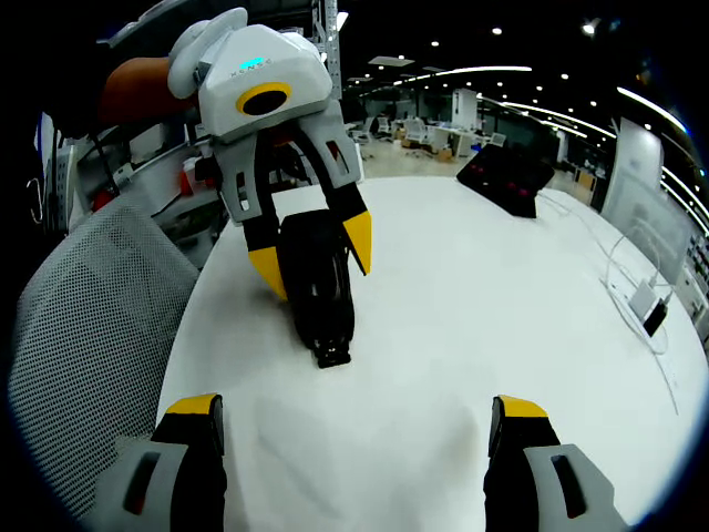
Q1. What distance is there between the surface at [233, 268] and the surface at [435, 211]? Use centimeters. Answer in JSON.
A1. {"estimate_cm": 28.9}

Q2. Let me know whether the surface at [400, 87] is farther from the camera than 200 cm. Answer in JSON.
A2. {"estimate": true}

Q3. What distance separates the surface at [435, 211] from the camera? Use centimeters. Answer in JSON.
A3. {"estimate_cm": 32.2}

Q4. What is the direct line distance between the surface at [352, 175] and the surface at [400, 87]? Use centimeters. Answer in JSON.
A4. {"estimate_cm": 566.4}

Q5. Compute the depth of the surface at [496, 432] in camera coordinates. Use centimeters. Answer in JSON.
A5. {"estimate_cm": 7.3}

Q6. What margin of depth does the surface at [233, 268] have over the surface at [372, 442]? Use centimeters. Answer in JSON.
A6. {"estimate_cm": 14.3}

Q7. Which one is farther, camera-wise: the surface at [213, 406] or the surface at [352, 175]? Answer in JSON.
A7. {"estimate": "surface at [352, 175]"}

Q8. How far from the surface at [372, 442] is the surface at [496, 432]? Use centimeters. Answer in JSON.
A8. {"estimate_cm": 7.3}

